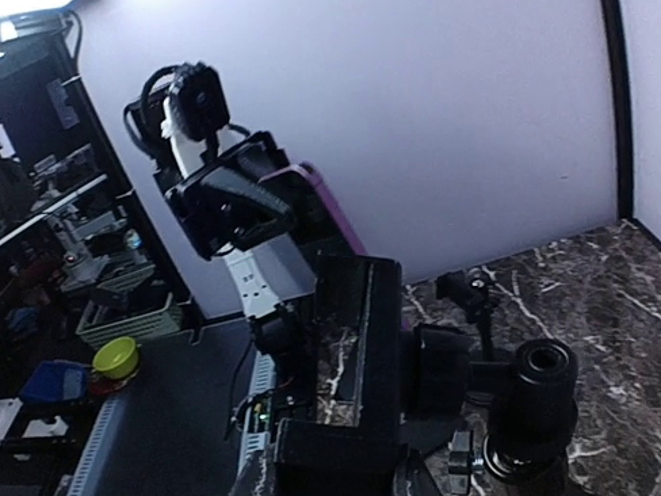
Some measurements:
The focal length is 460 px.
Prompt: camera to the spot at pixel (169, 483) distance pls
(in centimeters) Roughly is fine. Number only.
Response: 68

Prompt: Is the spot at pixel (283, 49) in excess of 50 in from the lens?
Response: no

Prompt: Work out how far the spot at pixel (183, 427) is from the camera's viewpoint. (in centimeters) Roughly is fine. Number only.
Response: 79

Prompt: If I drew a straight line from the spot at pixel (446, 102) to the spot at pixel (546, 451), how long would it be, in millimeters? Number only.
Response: 677

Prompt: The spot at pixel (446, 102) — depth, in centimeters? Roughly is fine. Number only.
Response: 81

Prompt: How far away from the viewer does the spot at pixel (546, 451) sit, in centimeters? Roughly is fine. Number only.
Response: 27

